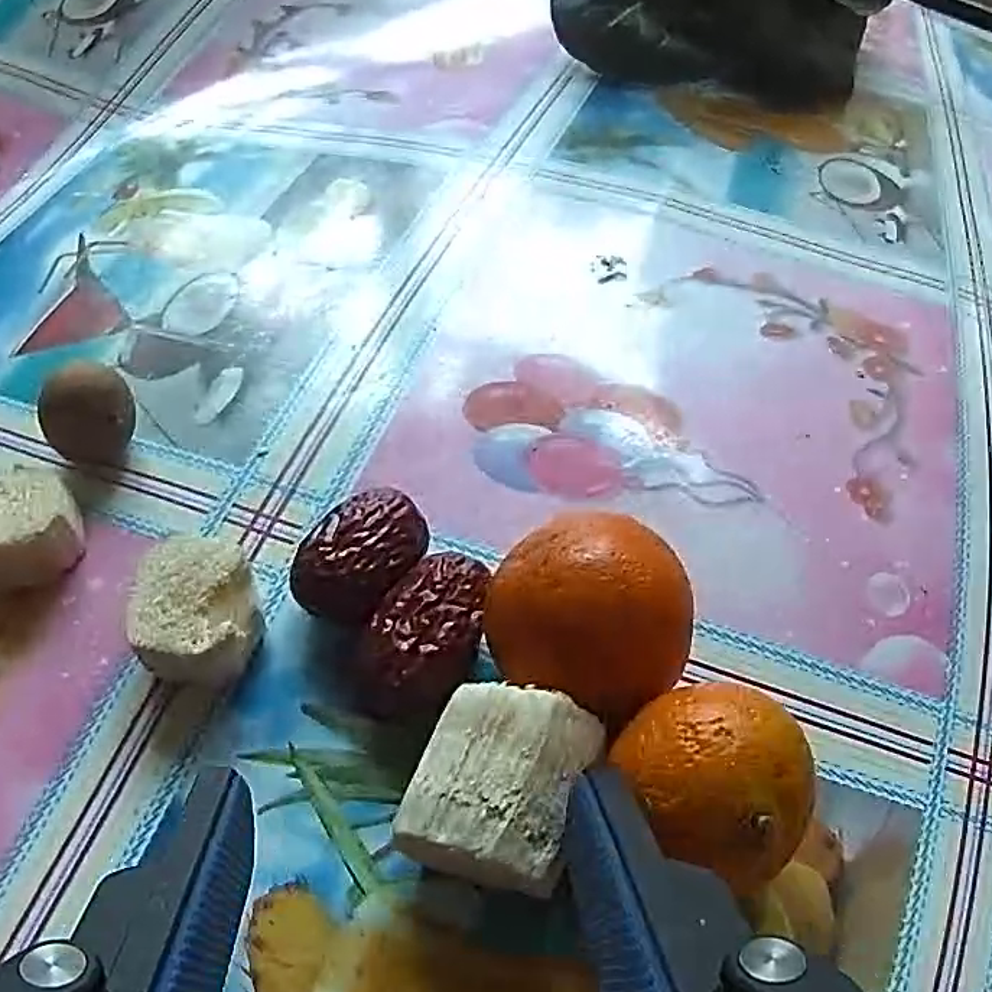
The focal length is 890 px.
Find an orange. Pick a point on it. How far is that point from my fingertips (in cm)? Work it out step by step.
Where the fingertips would meet: pixel (404, 818), depth ≈ 12.9 cm
Orange: pixel (594, 604), depth ≈ 13.3 cm
Ahead = object depth - fingertip depth = 13.3 - 12.9 = 0.4 cm
Right of the fingertips ≈ 2.9 cm
Down from the fingertips ≈ -3.2 cm
Total distance = √(ahead² + right² + down²) = √(0.4² + 2.9² + (-3.2)²) = 4.3 cm
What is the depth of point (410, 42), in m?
0.30
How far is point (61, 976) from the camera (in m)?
0.07
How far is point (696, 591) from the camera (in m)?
0.17
